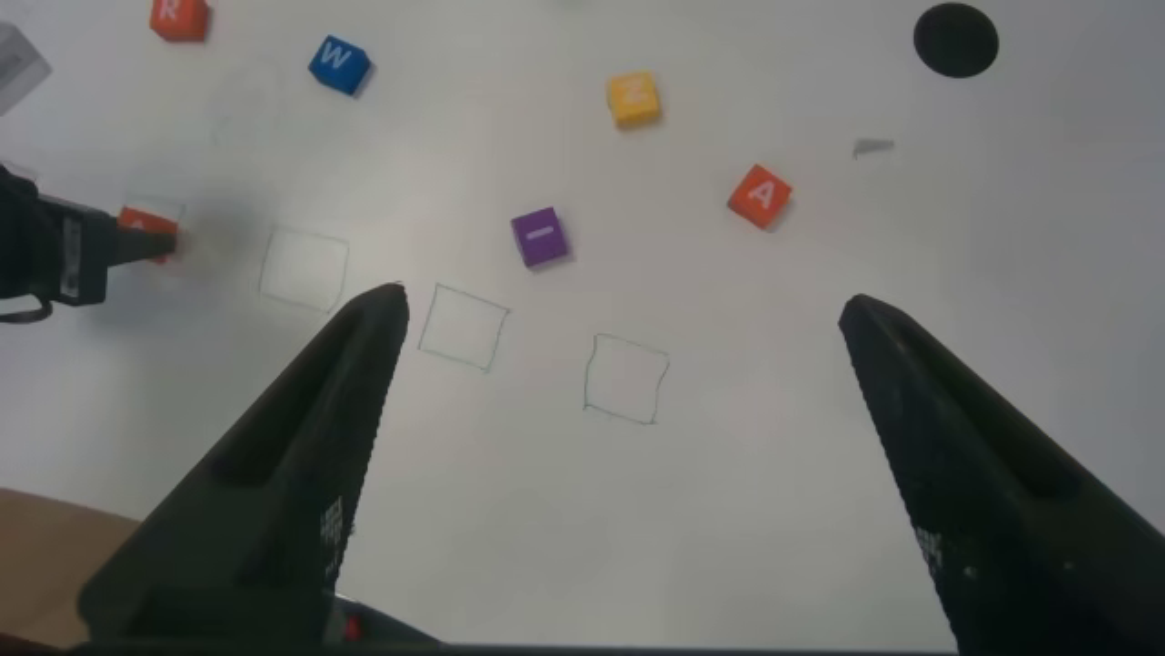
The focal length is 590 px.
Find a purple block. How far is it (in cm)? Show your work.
Location: (539, 235)
Edges: (532, 214), (548, 261)
Span in the image = √((548 − 532)² + (261 − 214)²) = 50 px
True span ≈ 3.2 cm
Distance from the camera = focal length × true span ÷ span in the image = 590 × 3.2 ÷ 50 = 37.8 cm
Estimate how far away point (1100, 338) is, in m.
0.382
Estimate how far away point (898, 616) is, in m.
0.356
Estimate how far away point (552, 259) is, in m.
0.397
